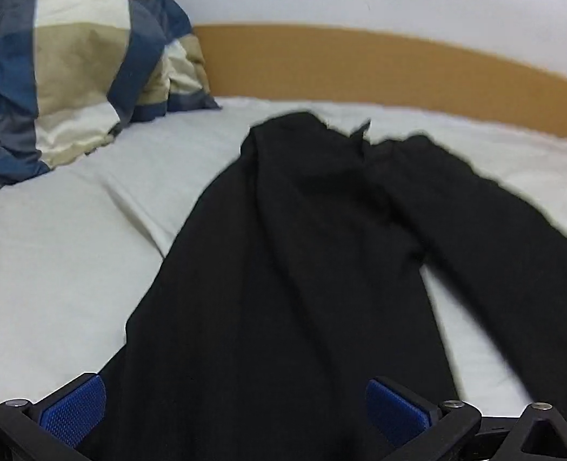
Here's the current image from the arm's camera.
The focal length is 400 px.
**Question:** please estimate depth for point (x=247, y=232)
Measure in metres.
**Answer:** Approximately 0.322 metres

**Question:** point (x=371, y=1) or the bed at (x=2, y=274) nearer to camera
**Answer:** The bed at (x=2, y=274)

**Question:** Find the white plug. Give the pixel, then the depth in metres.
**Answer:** I don't see a white plug.

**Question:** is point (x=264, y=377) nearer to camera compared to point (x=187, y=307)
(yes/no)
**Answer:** Yes

